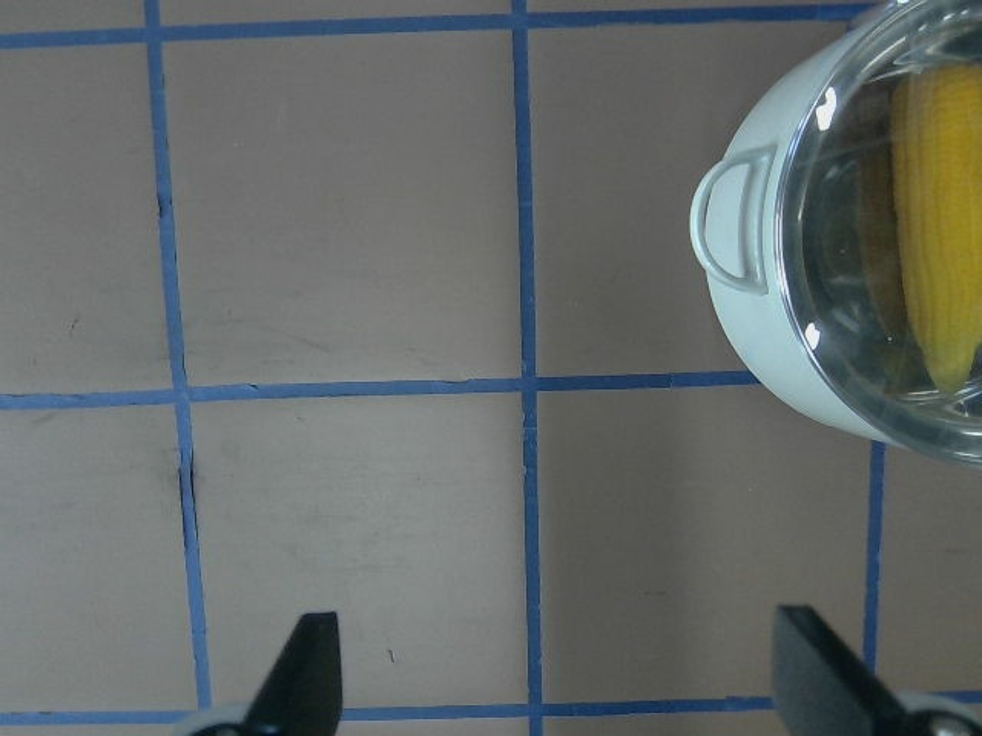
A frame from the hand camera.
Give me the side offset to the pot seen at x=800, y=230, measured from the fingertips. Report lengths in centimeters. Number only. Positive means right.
13.9

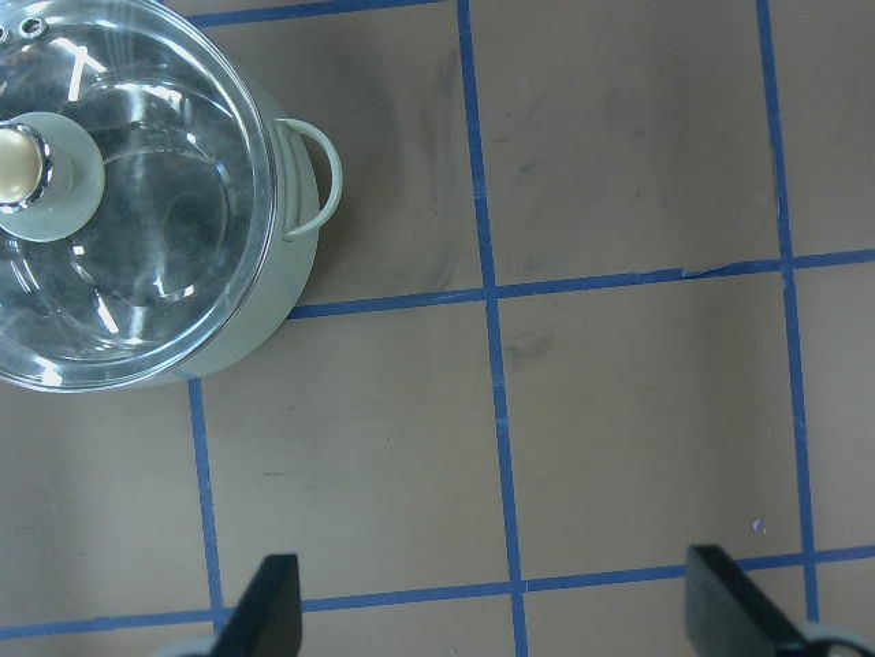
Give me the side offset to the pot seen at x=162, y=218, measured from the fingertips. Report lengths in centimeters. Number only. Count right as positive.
-20.1

